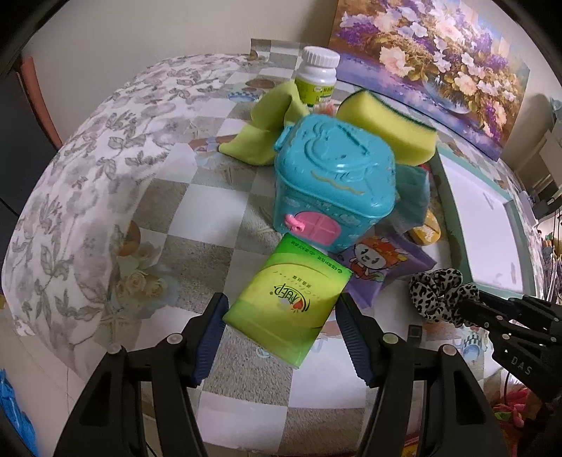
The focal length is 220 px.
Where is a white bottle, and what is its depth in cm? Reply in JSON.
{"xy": [315, 79], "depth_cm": 22.6}
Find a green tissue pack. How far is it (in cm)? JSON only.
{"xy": [283, 308], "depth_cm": 10.5}
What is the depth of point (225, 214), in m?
0.197
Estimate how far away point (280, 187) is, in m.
0.134
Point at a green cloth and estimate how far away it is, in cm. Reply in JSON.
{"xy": [280, 108], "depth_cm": 19.8}
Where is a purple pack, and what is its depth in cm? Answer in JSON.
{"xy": [375, 259], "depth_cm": 15.5}
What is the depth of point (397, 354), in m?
0.063
